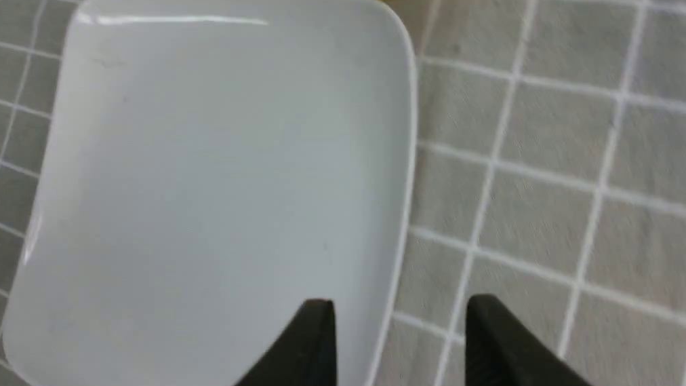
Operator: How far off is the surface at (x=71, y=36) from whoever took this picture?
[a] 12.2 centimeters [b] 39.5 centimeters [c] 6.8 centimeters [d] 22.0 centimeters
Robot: [b] 39.5 centimeters
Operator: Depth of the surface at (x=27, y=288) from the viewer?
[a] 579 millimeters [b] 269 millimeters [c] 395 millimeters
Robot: [c] 395 millimeters
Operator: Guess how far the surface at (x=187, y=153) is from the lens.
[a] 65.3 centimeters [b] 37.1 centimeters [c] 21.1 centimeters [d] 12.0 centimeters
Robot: [b] 37.1 centimeters
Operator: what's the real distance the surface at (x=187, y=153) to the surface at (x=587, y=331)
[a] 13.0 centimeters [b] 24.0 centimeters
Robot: [b] 24.0 centimeters
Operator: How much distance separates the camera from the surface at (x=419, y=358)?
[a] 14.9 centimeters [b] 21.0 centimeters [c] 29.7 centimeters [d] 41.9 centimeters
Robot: [c] 29.7 centimeters
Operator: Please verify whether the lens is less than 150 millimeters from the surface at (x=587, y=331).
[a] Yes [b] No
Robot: [b] No
